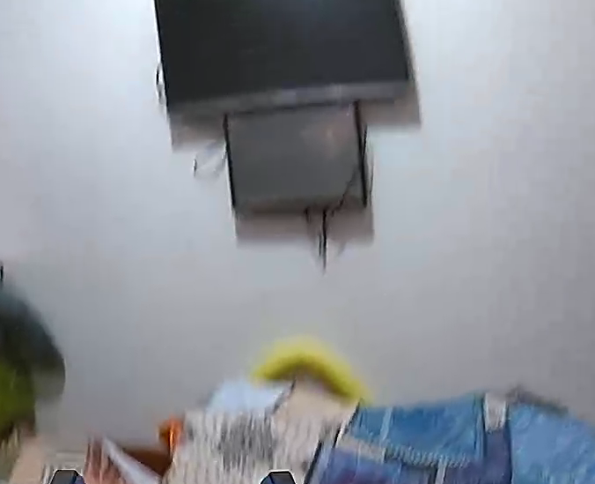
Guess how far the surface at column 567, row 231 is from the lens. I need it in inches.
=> Approximately 59.5 inches
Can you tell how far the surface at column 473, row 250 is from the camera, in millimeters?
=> Approximately 1565 millimeters
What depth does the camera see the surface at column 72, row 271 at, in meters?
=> Approximately 1.767 meters
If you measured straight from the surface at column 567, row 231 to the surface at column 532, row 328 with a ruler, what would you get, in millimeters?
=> Approximately 310 millimeters
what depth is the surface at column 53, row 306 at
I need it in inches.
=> Approximately 70.4 inches
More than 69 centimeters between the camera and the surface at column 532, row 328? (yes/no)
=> Yes
